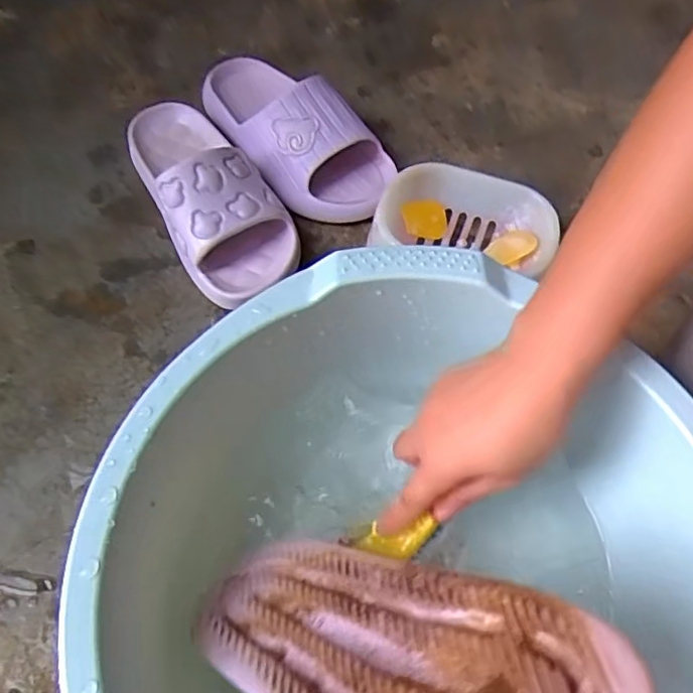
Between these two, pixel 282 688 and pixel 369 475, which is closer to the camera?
pixel 282 688

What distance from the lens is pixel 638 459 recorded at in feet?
1.29

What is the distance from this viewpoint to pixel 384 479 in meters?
0.44

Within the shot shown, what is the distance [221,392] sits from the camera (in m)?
0.42

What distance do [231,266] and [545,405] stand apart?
323 mm

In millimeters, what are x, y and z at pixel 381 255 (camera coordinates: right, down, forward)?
(22, -57, 384)

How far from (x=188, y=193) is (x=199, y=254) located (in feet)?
0.17

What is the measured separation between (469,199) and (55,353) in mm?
392

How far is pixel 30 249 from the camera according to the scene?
581 millimetres

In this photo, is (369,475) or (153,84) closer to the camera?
(369,475)

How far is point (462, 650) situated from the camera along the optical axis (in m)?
0.28

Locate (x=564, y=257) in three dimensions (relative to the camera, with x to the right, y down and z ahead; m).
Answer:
(0.119, -0.049, 0.337)

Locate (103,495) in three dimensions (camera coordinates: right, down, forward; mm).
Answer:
(-127, 77, 321)

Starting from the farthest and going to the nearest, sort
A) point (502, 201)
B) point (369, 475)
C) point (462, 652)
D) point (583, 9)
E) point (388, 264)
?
1. point (583, 9)
2. point (502, 201)
3. point (369, 475)
4. point (388, 264)
5. point (462, 652)

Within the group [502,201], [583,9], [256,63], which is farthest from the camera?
[583,9]

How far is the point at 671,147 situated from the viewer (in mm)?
311

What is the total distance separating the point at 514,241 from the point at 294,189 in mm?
210

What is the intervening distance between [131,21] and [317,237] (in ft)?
1.27

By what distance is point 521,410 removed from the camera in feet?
1.09

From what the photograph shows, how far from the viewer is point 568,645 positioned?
26.6cm

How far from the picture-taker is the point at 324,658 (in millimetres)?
310

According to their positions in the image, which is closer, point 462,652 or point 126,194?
point 462,652

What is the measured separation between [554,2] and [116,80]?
1.825 feet
